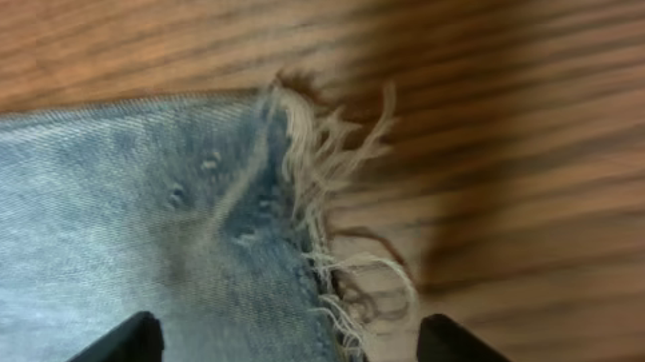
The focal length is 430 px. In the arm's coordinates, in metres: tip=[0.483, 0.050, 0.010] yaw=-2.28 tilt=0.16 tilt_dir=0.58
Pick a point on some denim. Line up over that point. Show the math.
Denim: at (62, 219)
Spot straight below the gripper: (298, 289)
Error right in the picture ≈ -0.064 m
Error up in the picture ≈ 0.013 m
Picture right, in the arm's axes = (cos(yaw), sin(yaw)) = (cos(-2.28), sin(-2.28)) = (-0.651, -0.759)
Picture up, in the arm's axes = (-sin(yaw), cos(yaw)) = (0.759, -0.651)
Move = error right · picture right + error up · picture up = -0.064 · (-0.651, -0.759) + 0.013 · (0.759, -0.651) = (0.052, 0.040) m
Target = tip + move = (0.483, 0.050) + (0.052, 0.040) = (0.535, 0.090) m
Length of the move = √(0.052² + 0.040²) = 0.066 m
Already lined up (within 0.02 m)? 0.066 ≥ 0.02, so no
